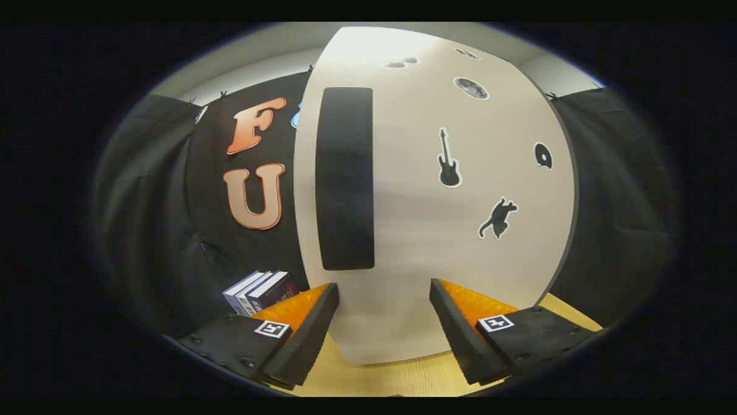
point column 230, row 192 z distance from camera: 65 cm.
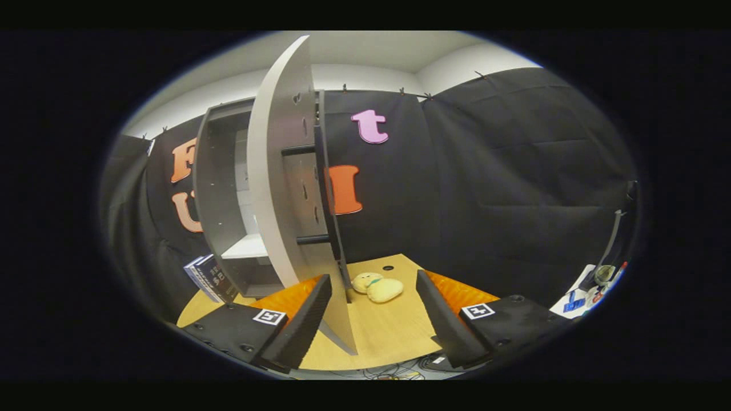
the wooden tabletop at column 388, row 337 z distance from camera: 46 cm.
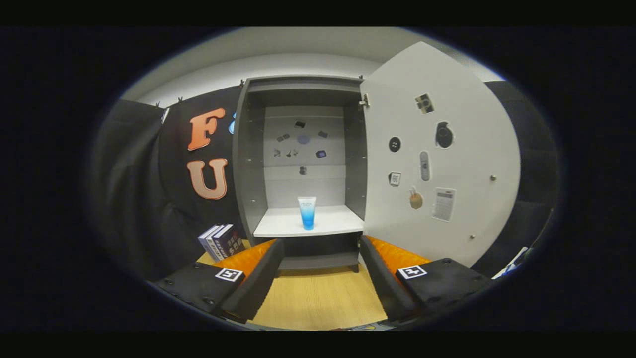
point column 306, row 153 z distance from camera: 74 cm.
